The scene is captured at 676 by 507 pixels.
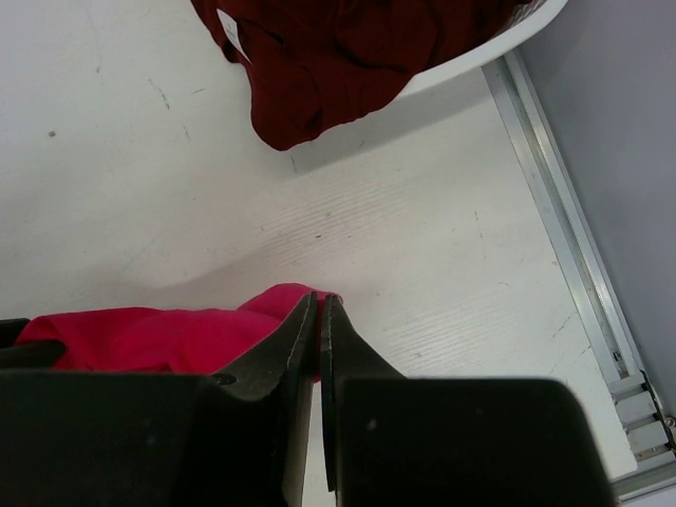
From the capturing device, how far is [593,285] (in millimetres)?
382

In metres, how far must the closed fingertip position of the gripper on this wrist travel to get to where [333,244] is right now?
0.227

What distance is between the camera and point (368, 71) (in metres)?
0.284

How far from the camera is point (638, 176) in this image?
1.039 feet

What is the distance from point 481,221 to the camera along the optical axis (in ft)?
1.212

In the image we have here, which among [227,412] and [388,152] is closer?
[227,412]

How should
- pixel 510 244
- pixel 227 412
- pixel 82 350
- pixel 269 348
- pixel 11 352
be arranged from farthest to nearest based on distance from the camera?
pixel 510 244, pixel 82 350, pixel 11 352, pixel 269 348, pixel 227 412

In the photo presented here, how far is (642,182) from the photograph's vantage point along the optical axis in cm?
31.4

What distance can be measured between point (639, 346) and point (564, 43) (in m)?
0.281

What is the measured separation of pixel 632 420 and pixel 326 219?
342 millimetres

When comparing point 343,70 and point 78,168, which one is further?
point 78,168

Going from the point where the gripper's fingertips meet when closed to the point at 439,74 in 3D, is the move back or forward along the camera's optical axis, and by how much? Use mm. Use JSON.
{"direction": "forward", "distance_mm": 135}

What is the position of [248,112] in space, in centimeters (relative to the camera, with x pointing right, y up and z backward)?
(-8.2, 13.4, -37.5)

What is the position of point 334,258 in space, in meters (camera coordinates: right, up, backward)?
(-0.004, 0.001, -0.375)

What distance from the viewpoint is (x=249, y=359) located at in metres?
0.089

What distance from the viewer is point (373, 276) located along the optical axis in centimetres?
37.4

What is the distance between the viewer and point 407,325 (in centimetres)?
37.3

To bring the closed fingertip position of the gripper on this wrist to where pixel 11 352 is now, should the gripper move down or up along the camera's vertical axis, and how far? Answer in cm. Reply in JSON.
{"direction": "down", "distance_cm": 3.8}

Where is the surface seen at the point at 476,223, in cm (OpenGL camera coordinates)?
(12.4, 3.3, -37.0)

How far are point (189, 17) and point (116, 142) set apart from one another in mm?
133

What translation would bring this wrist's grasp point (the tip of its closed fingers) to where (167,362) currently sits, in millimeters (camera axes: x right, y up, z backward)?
(-106, -51, -122)

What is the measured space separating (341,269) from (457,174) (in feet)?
0.441

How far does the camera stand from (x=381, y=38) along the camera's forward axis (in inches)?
12.73

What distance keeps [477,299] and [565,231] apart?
0.104m

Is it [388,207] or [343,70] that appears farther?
[388,207]

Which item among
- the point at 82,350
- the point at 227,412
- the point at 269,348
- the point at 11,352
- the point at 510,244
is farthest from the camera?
the point at 510,244

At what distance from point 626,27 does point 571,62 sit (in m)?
0.053
